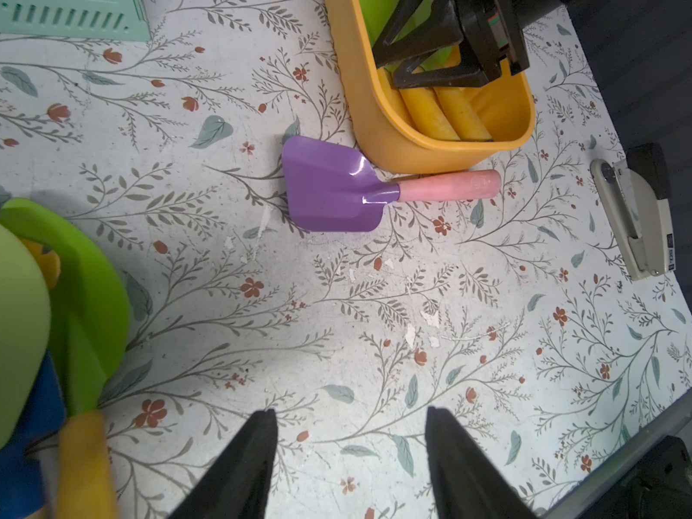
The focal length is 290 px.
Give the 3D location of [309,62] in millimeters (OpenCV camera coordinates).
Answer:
(-33, -165, 261)

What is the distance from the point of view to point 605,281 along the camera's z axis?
0.343 metres

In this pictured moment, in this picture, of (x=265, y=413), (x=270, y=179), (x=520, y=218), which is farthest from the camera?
(x=520, y=218)

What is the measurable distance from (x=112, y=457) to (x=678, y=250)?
70.0cm

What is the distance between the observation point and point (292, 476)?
0.186 m

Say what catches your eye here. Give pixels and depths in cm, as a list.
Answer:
- pink handle (450, 186): 25.8 cm
- stapler (638, 216): 35.0 cm

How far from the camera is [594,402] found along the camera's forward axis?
0.294 metres

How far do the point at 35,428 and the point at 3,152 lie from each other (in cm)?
14.8

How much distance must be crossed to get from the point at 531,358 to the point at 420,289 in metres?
0.133

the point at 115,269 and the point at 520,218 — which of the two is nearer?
the point at 115,269

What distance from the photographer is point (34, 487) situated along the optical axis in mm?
141

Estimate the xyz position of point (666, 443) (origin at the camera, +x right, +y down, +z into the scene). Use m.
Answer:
(0.347, 0.187, 0.313)

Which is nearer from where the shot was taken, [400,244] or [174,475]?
[174,475]

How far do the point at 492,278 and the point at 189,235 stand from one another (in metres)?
0.265

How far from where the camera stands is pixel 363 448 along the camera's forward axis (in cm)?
20.6

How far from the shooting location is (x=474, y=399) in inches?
9.69

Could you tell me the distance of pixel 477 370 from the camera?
0.832ft

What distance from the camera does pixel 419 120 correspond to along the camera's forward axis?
10.30 inches
